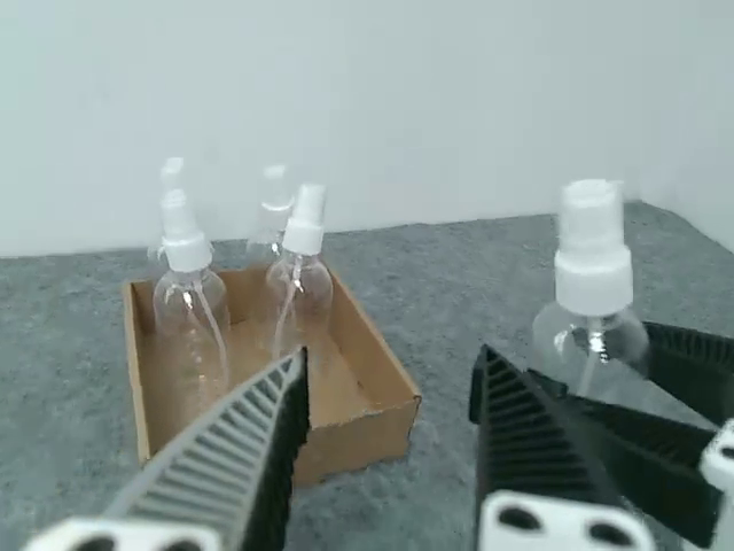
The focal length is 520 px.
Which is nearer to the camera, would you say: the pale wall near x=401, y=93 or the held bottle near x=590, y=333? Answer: Looks like the held bottle.
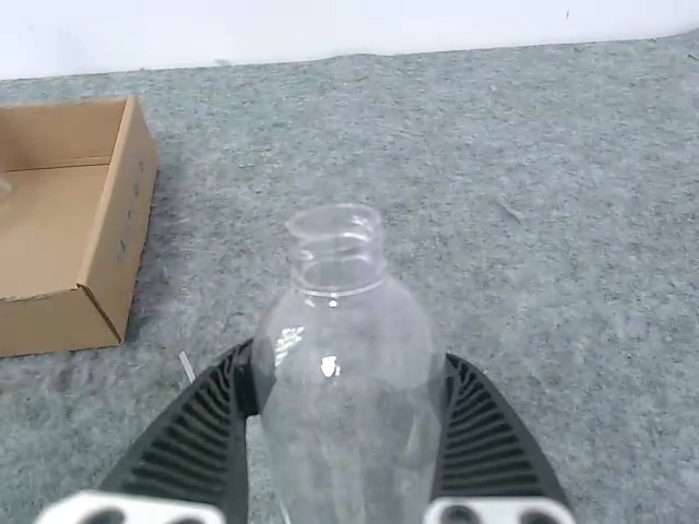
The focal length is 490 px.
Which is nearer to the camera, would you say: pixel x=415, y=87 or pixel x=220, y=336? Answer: Looks like pixel x=220, y=336.
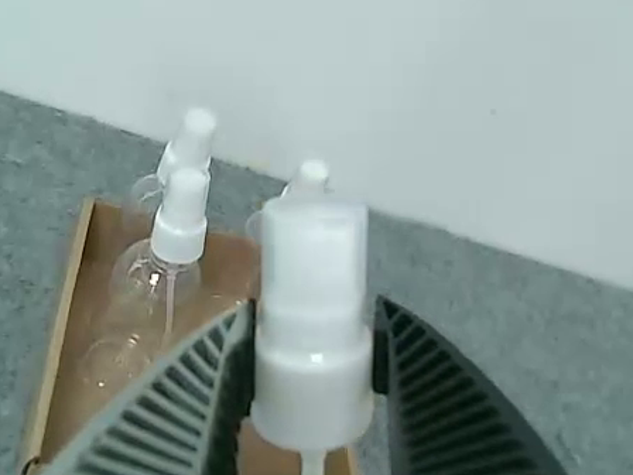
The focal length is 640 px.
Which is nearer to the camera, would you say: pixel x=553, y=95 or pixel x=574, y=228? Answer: Looks like pixel x=553, y=95.
